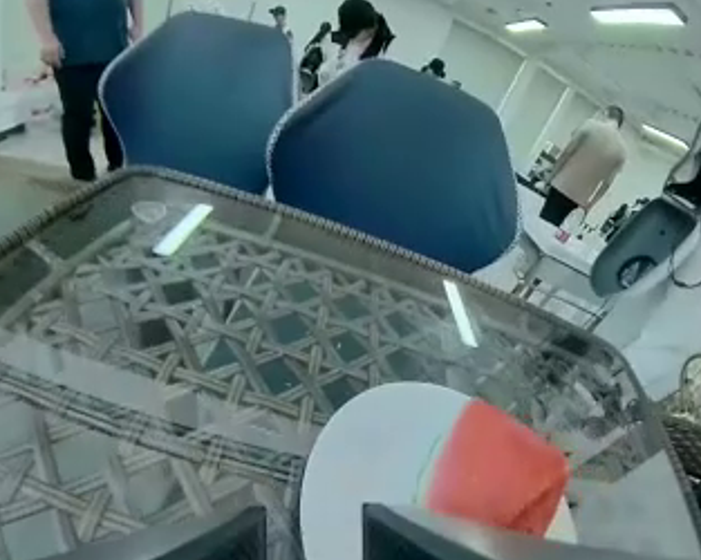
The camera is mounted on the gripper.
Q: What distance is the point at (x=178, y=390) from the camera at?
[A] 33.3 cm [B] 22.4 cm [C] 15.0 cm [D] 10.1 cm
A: [C]
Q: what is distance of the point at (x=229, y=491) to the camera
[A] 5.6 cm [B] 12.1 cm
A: [B]
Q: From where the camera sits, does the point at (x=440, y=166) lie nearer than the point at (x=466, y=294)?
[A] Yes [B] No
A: [B]
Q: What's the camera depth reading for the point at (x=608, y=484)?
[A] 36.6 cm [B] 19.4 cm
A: [B]
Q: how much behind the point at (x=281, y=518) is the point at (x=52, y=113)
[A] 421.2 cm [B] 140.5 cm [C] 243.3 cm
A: [C]
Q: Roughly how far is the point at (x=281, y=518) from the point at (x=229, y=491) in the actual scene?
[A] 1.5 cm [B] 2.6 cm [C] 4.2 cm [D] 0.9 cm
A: [B]
